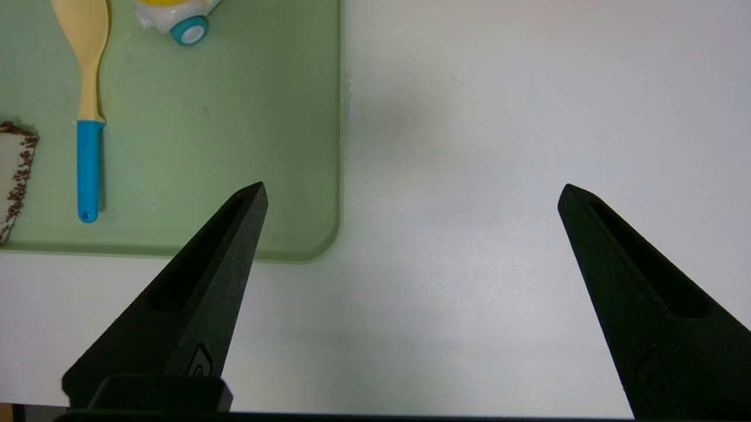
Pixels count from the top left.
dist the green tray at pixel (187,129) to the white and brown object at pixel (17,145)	12.8 centimetres
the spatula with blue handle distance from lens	28.0 centimetres
